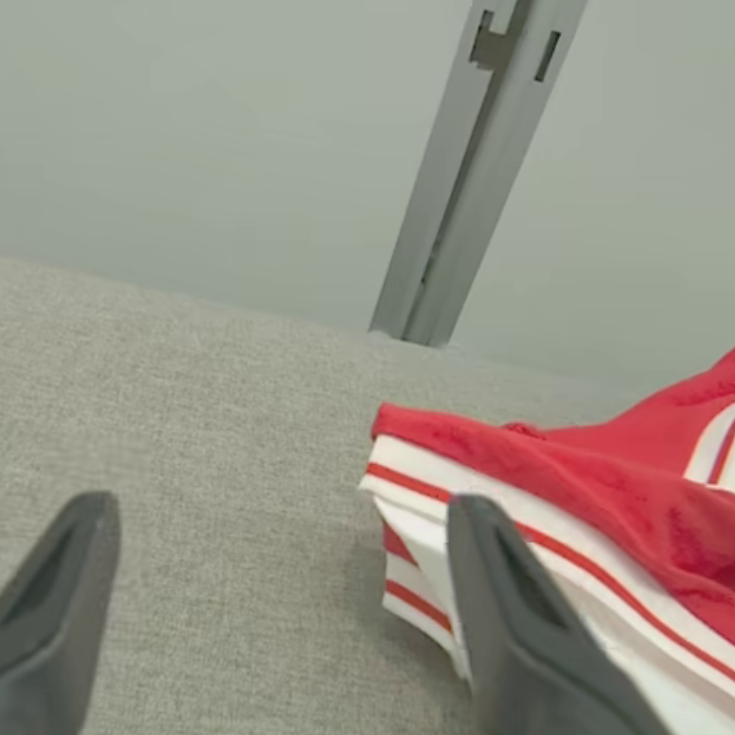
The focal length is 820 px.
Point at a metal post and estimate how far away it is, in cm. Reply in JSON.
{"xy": [491, 116], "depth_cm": 63.0}
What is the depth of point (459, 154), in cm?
64.6
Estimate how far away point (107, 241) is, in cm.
68.1
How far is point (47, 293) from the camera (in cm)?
38.1
